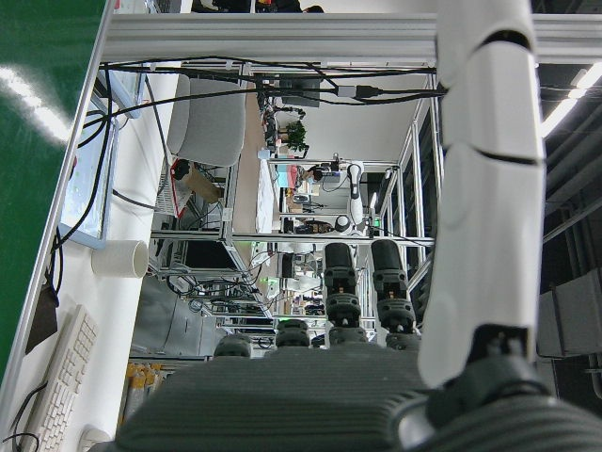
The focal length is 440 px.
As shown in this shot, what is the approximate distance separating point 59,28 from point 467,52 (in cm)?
36.4

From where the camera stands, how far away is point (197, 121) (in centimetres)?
191.3

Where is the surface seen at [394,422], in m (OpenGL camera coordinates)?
(0.020, -0.041, -0.094)

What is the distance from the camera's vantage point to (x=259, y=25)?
566 millimetres

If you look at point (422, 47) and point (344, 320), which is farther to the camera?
point (422, 47)

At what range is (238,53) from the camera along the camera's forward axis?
1.874ft

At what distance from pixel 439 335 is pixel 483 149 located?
3.9cm

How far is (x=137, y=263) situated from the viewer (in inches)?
39.79

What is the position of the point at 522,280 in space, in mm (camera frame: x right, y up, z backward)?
(42, -10, -83)

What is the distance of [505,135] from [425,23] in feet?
1.766

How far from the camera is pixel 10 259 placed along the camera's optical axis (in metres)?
0.301

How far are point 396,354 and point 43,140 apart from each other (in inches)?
12.62

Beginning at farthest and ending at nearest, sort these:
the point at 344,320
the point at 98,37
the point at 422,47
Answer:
the point at 422,47, the point at 98,37, the point at 344,320

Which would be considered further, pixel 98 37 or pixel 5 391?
pixel 98 37

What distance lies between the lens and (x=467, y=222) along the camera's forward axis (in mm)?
87

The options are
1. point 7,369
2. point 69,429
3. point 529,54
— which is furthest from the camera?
point 69,429

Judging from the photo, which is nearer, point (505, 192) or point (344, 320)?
point (505, 192)

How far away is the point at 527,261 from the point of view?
8.3cm

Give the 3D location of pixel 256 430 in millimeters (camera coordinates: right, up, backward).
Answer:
(-12, -52, -113)

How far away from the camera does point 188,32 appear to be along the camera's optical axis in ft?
1.870

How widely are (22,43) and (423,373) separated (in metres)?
0.354

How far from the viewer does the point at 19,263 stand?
1.017 ft

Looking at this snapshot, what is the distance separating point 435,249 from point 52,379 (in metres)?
0.876
